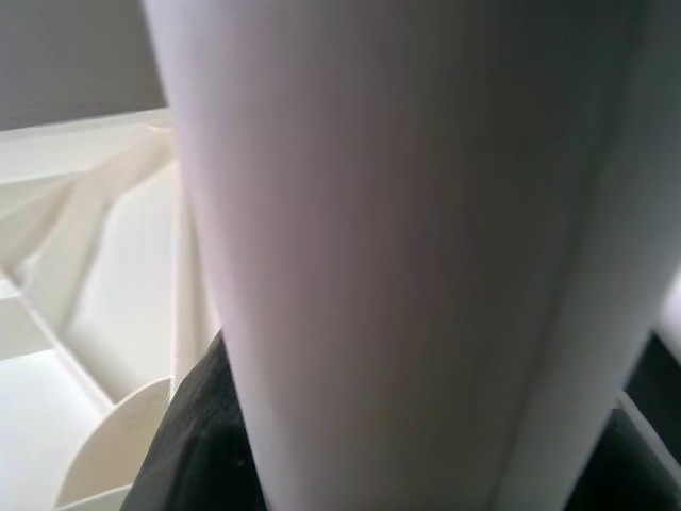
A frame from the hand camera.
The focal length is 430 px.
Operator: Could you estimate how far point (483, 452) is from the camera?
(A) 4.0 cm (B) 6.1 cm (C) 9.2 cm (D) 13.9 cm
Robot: B
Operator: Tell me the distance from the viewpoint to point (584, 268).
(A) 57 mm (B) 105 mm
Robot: A
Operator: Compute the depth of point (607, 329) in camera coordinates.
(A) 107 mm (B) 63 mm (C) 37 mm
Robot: B
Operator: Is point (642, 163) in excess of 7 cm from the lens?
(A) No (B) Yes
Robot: A
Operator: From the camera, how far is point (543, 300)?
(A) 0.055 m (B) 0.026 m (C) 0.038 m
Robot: A
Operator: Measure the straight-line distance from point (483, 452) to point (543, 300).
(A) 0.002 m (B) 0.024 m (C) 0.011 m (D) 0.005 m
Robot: B
